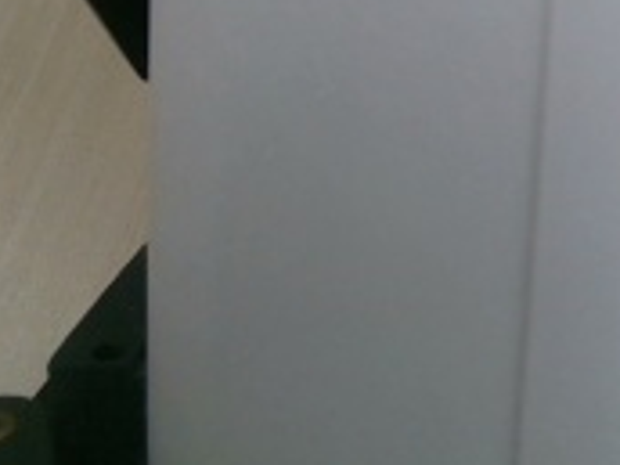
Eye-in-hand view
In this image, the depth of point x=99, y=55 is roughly 21.9 cm.
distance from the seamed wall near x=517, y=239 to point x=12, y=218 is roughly 15.6 cm
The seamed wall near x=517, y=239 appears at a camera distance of 5.4 cm.
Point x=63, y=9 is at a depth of 22.5 cm.
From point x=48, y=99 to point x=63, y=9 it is 3.4 cm.
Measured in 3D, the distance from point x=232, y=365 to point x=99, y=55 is 17.3 cm.
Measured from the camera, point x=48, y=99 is 20.7 cm away.
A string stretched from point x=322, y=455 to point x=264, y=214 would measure 1.9 cm.
